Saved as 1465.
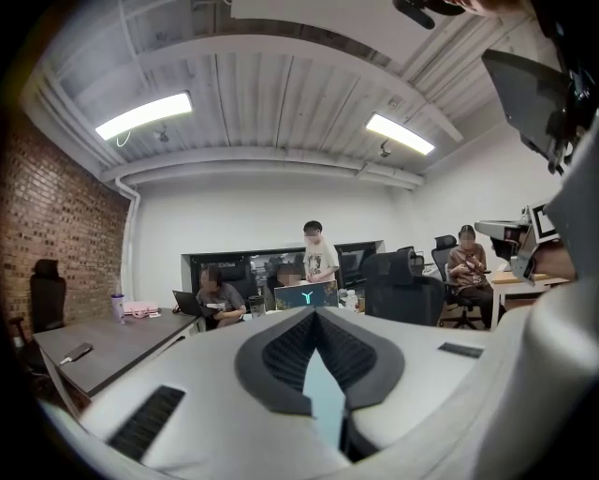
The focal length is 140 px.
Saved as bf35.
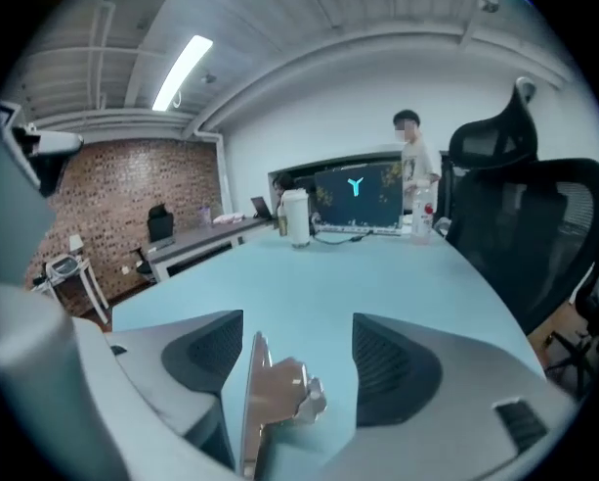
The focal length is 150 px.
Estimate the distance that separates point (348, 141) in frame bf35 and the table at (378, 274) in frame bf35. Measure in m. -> 1.73
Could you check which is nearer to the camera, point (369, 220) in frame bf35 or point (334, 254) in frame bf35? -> point (334, 254) in frame bf35
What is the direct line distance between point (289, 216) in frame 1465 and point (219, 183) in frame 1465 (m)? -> 1.19
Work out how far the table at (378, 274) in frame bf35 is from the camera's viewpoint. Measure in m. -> 0.30
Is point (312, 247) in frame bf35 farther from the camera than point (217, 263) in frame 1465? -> no
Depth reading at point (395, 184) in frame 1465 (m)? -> 2.14
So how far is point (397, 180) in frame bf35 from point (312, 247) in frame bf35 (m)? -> 0.38
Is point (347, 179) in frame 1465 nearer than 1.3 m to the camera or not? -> no
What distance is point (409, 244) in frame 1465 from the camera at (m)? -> 2.40
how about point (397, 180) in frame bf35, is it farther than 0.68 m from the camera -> no
